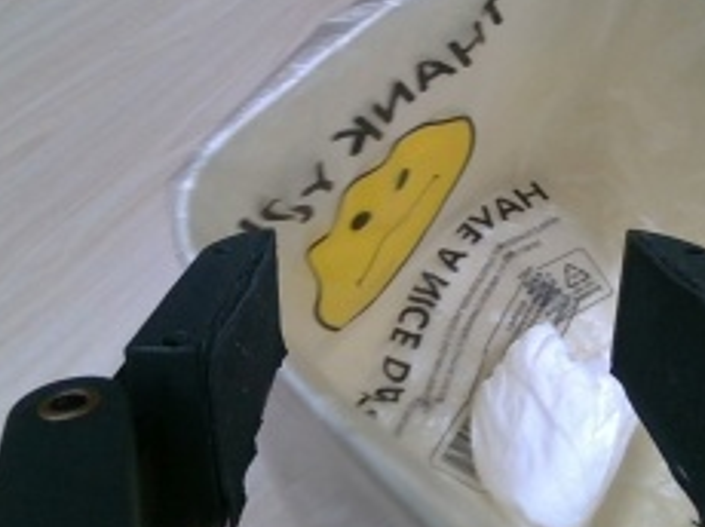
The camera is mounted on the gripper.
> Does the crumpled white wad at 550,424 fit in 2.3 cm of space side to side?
Nope.
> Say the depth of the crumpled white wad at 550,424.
About 25.6 cm.
